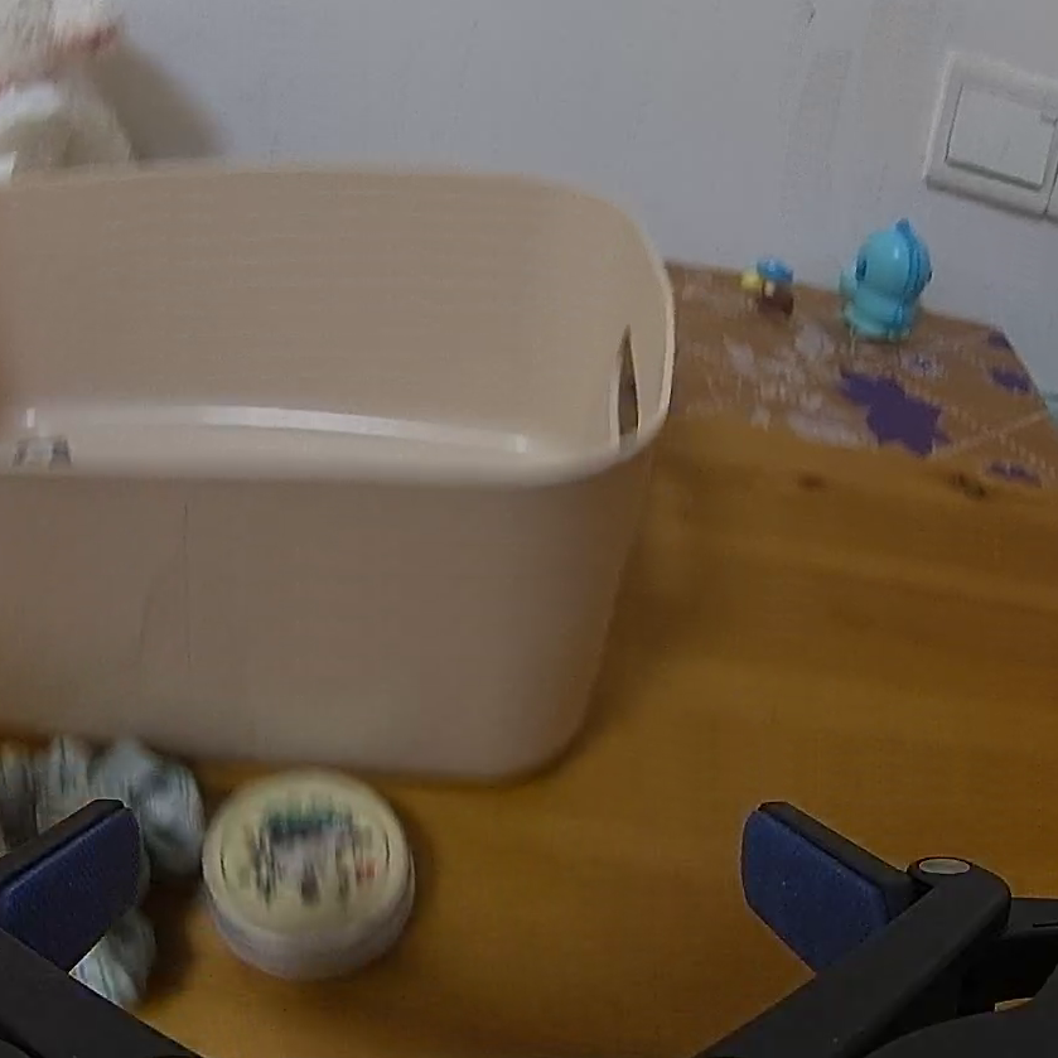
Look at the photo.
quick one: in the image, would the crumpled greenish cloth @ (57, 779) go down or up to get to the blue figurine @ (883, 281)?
up
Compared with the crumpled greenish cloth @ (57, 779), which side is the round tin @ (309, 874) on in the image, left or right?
right
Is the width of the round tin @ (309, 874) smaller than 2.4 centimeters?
Nope.
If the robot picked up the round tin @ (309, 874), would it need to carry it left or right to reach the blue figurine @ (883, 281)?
right
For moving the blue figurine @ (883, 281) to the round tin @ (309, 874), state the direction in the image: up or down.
down
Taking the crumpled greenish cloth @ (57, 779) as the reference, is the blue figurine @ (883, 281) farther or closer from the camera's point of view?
farther
